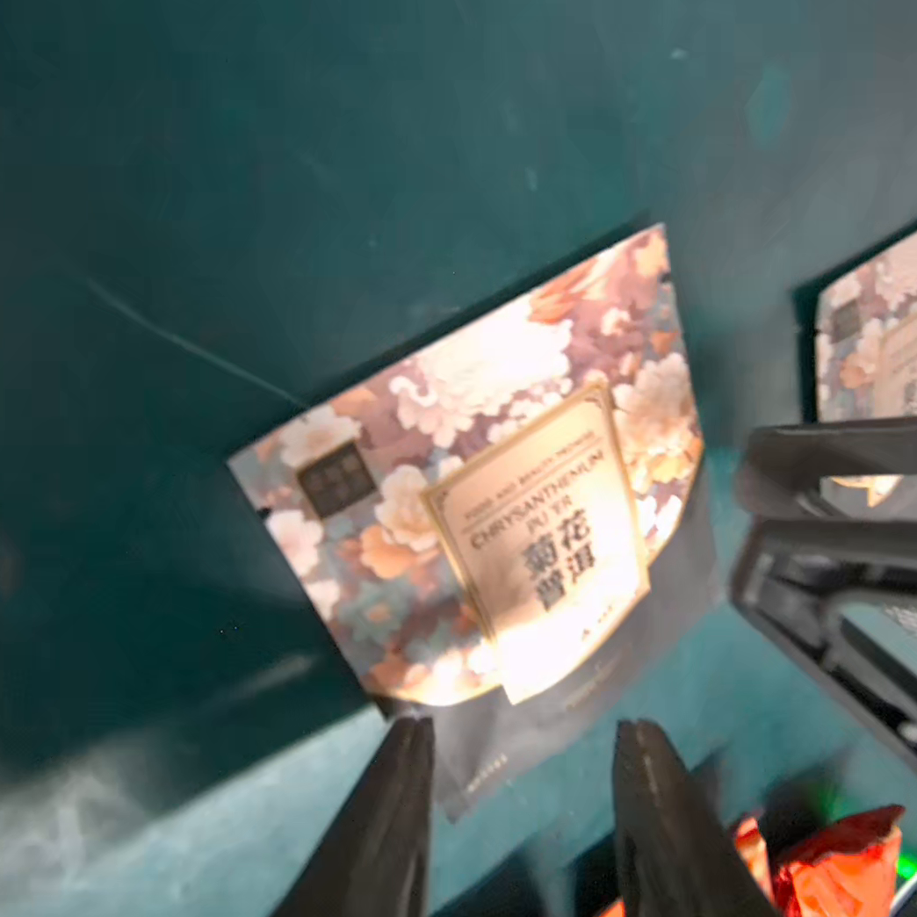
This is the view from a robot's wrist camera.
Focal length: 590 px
I need to move sideways to line up with the beige packet, and the move is 0.7 cm left.
The depth of the beige packet is 10.3 cm.
